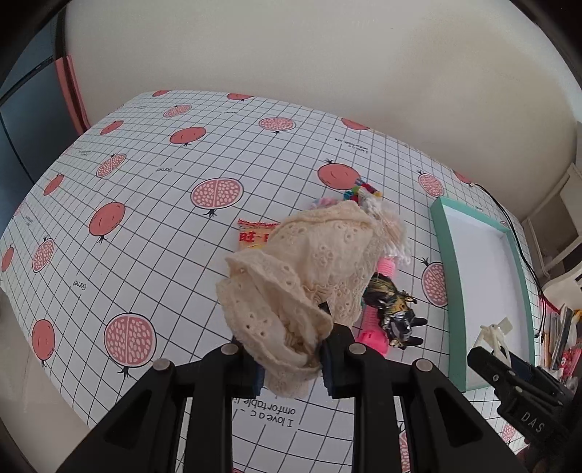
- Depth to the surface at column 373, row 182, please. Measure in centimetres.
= 31.3
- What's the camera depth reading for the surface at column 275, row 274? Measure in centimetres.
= 8.7
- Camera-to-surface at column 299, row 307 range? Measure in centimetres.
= 8.8
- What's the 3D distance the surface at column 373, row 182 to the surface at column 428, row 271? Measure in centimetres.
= 15.4
